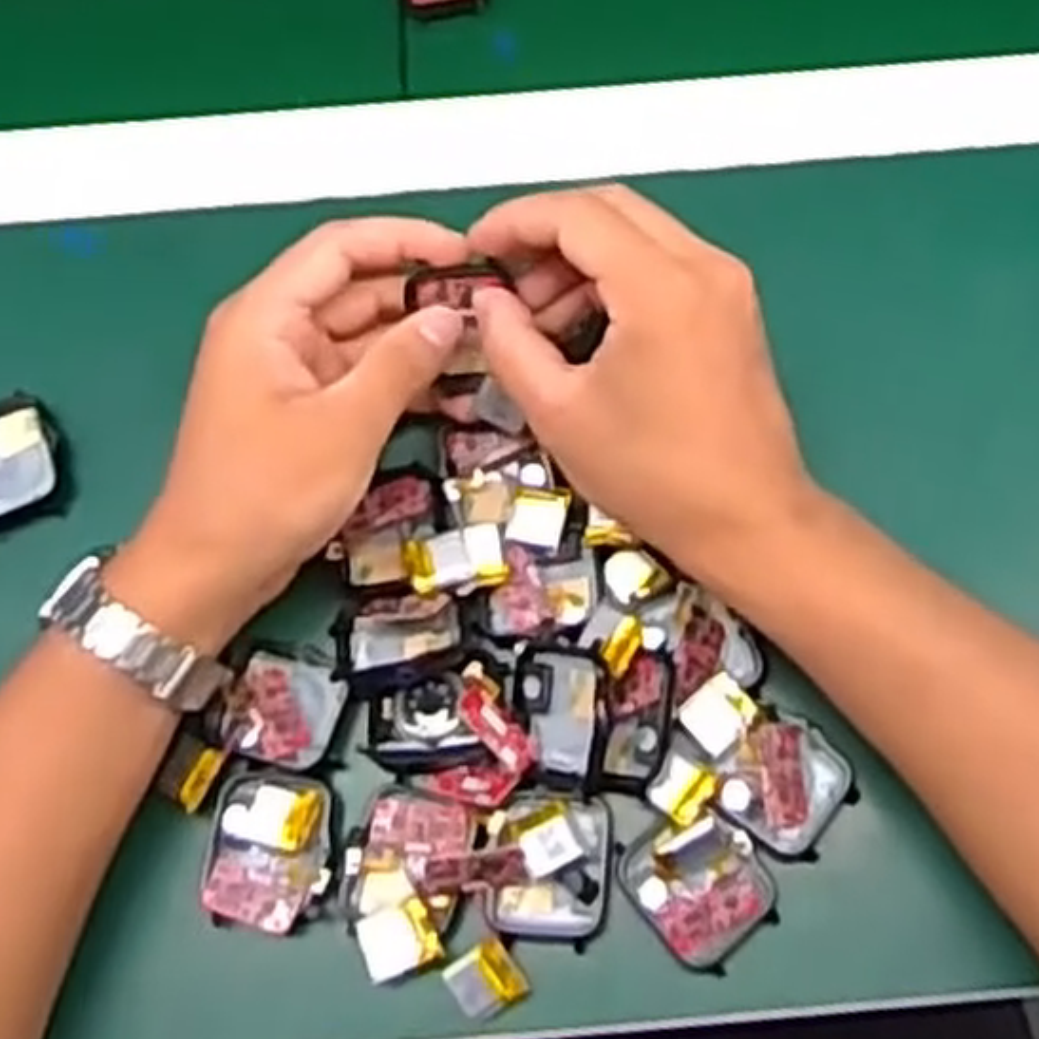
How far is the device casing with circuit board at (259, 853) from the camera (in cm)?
44.6
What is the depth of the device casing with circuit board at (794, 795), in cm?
45.0
